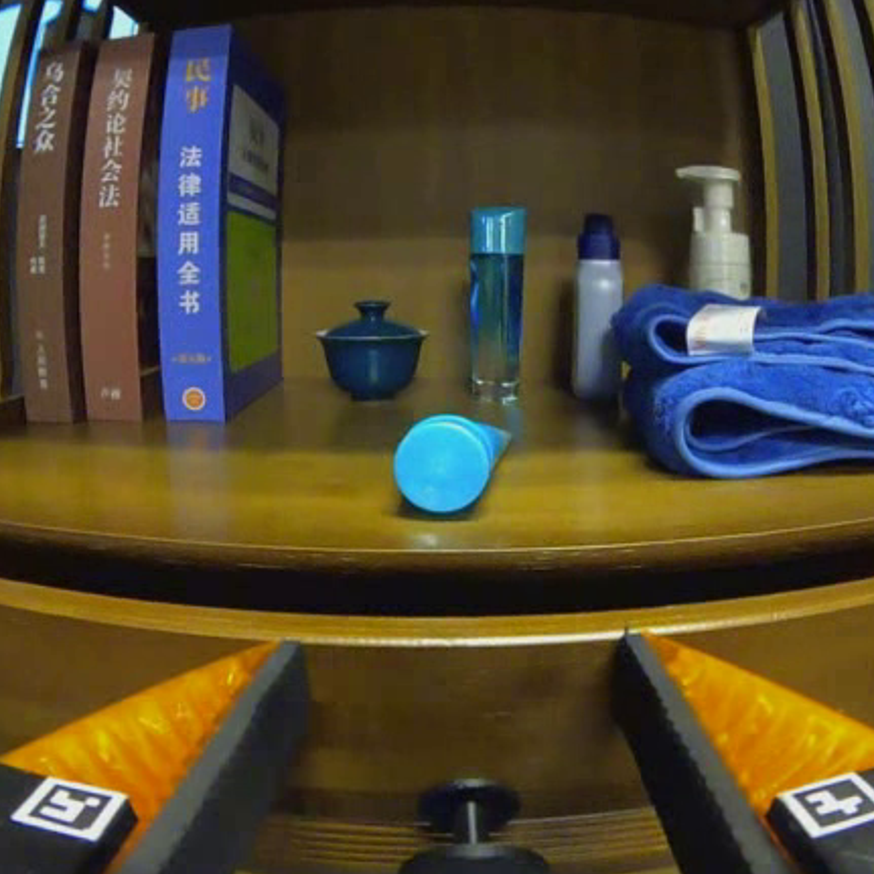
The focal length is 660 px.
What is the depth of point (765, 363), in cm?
25.3
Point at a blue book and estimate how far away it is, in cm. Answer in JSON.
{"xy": [215, 220], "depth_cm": 34.5}
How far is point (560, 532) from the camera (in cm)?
20.2
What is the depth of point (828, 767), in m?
0.07
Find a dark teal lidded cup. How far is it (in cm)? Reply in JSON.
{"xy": [372, 351], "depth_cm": 41.1}
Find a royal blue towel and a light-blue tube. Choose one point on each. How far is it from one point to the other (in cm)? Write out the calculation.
Royal blue towel: pixel (802, 386), depth ≈ 24.2 cm
Light-blue tube: pixel (451, 461), depth ≈ 21.9 cm
Difference in the image plane ≈ 14.3 cm
Depth difference = 24.2 - 21.9 = 2.3 cm
Total distance = √(difference in the image plane² + depth difference²) = √(14.3² + 2.3²) = 14.5 cm
